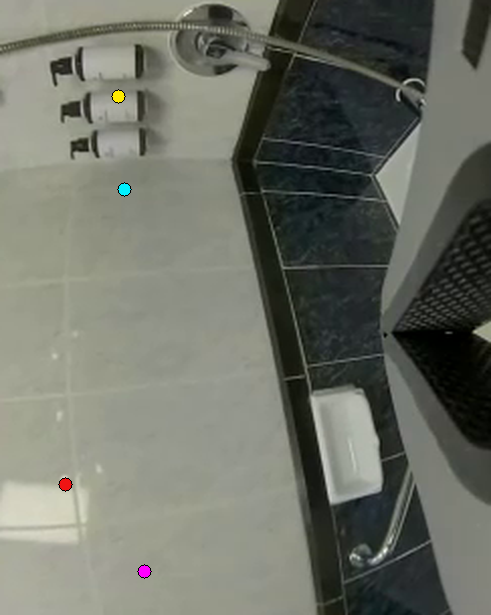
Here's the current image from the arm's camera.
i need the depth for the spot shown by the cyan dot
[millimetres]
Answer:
Around 678 millimetres.
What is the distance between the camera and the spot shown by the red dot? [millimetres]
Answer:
423 millimetres, roughly.
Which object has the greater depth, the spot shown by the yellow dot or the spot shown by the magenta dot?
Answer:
The spot shown by the yellow dot is the more distant one.
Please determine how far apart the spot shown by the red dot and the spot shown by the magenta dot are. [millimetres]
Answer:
approx 207 millimetres
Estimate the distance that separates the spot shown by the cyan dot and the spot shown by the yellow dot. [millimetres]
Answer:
My estimate is 220 millimetres.
